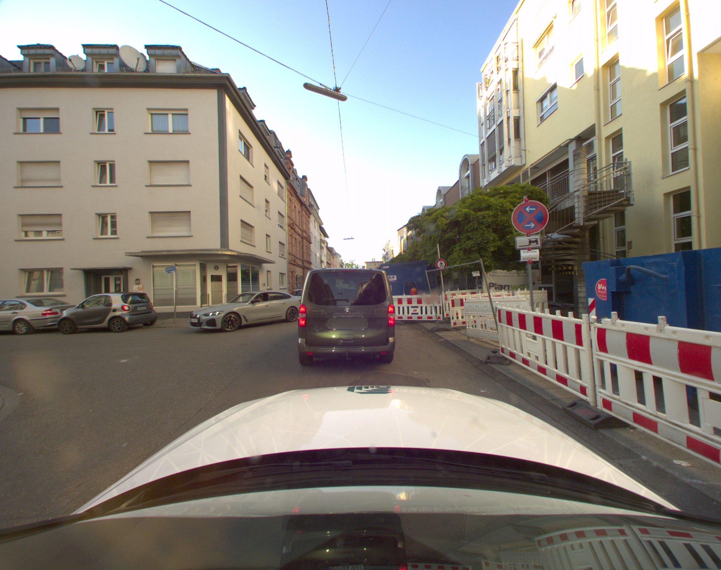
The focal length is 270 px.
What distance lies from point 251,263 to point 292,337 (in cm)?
1146

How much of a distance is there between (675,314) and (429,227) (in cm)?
857

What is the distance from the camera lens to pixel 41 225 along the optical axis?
14.2 m

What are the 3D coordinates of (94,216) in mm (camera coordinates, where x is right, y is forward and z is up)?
(-14301, 14235, 3483)

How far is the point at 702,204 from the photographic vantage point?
7.67m

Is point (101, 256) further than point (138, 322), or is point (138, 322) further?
point (101, 256)

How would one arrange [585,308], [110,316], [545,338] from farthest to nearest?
[110,316]
[585,308]
[545,338]

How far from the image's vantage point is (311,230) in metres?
41.1

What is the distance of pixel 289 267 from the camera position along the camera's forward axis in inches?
1064

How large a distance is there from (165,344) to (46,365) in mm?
2181

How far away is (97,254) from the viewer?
14.2m

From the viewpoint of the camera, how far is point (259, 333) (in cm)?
893

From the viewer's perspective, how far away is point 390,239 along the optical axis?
76.2 meters

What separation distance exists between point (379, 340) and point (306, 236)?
32.3m

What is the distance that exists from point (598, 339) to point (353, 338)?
3356 millimetres

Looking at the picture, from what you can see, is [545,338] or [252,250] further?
[252,250]

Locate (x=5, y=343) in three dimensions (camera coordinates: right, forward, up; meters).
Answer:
(-11.51, 8.64, -1.90)

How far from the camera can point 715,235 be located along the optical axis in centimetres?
767

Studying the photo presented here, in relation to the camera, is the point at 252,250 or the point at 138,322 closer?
the point at 138,322

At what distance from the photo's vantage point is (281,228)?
81.9 ft

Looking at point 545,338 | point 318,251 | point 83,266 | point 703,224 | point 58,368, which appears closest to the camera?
point 545,338

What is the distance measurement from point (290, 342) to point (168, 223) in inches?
478

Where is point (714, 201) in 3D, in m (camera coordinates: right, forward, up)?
(9.95, 7.68, 2.29)
